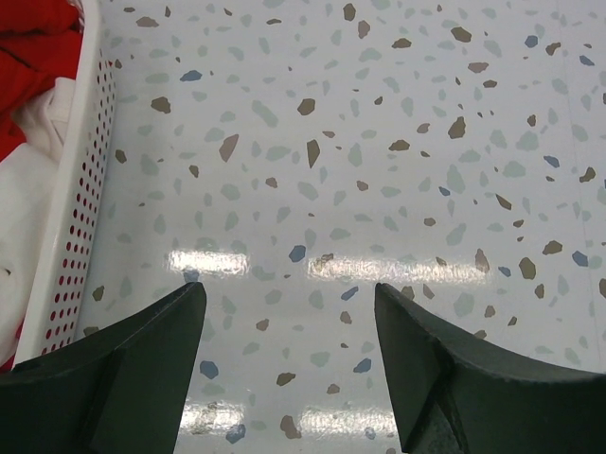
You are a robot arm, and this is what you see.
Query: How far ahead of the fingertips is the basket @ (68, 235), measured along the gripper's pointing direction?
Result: 0.079 meters
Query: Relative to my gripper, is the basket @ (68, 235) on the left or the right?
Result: Left
